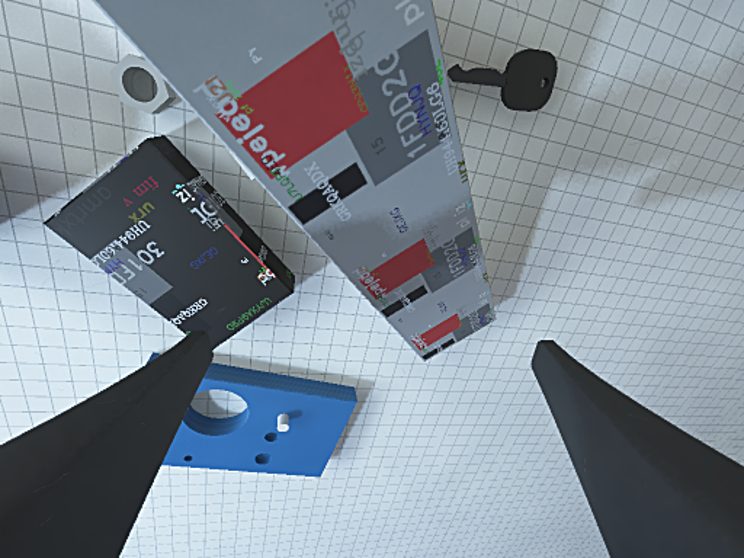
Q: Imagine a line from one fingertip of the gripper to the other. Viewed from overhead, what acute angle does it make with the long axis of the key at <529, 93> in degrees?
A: 3
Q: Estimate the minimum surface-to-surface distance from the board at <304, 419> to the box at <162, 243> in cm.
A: 2.1
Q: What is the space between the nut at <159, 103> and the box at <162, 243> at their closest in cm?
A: 0.7
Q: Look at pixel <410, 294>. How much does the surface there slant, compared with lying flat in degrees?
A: 26
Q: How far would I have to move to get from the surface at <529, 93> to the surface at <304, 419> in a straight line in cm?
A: 20.1
